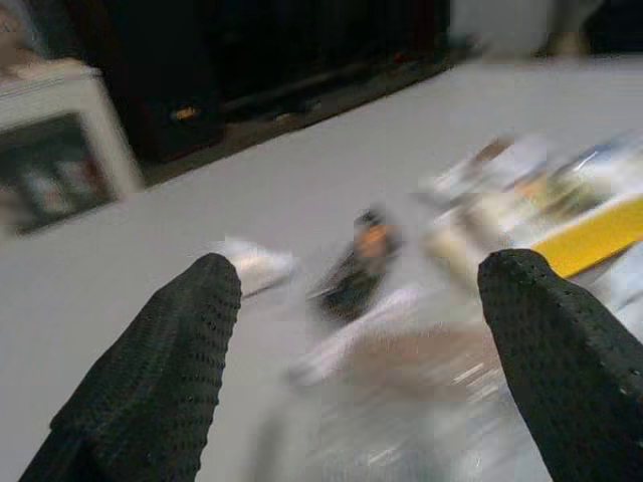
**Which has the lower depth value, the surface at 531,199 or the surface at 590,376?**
The closer one is the surface at 590,376.

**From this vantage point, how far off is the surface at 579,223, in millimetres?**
I'd say 295 millimeters.

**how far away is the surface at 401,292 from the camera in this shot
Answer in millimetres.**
326 millimeters, roughly.

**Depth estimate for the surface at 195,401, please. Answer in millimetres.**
71 millimeters, roughly.

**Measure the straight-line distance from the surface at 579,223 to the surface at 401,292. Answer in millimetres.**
About 138 millimeters, straight-line.

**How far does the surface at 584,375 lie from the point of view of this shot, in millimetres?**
Its depth is about 64 millimeters.

